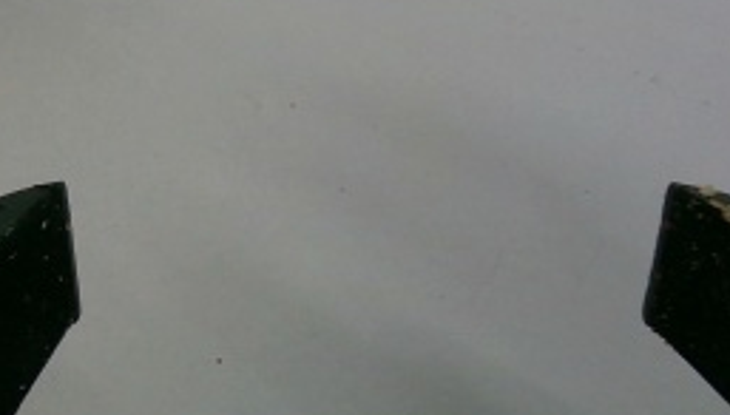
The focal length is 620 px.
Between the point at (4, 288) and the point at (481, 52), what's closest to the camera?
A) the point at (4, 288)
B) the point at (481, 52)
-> A
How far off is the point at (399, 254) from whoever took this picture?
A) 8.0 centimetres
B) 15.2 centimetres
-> B
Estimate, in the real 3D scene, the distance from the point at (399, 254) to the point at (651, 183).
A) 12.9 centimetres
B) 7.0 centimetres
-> B
